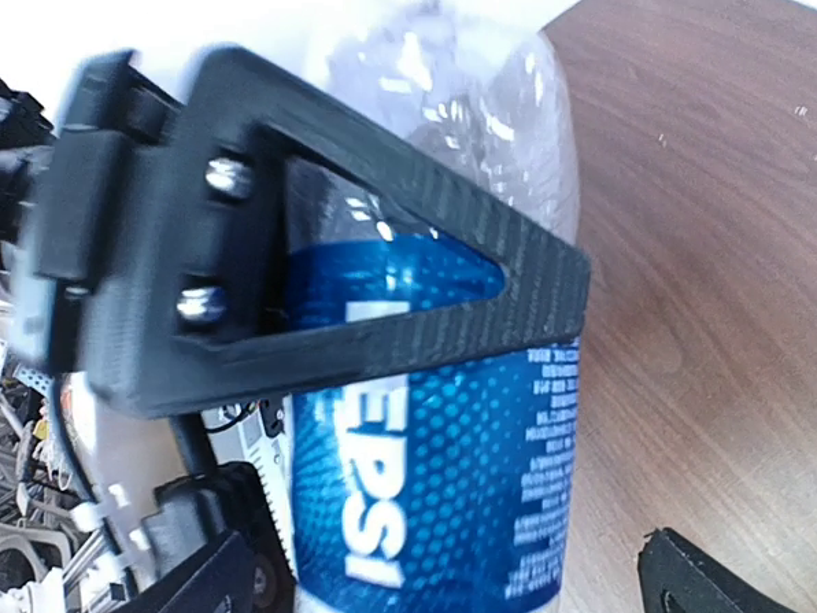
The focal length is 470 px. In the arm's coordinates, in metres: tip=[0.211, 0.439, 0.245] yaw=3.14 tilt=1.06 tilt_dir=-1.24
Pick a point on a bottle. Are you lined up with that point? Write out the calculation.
Bottle: at (431, 475)
Spot straight below the gripper: (447, 567)
Gap right in the picture ≈ 0.012 m (as if seen from straight overhead; perspective puts the point's pixel left of the landing spot)
Gap up in the picture ≈ 0.015 m
Picture right, in the arm's axes = (cos(yaw), sin(yaw)) = (cos(3.14), sin(3.14)) = (-1.000, 0.002)
Picture up, in the arm's axes = (-sin(yaw), cos(yaw)) = (-0.002, -1.000)
Move = gap right · picture right + gap up · picture up = 0.012 · (-1.000, 0.002) + 0.015 · (-0.002, -1.000) = (-0.012, -0.015) m
New position = tip + move = (0.211, 0.439) + (-0.012, -0.015) = (0.199, 0.424) m
Length of the move = √((-0.012)² + (-0.015)²) = 0.019 m
Lined up (within 0.02 m)? 0.019 < 0.02, so yes
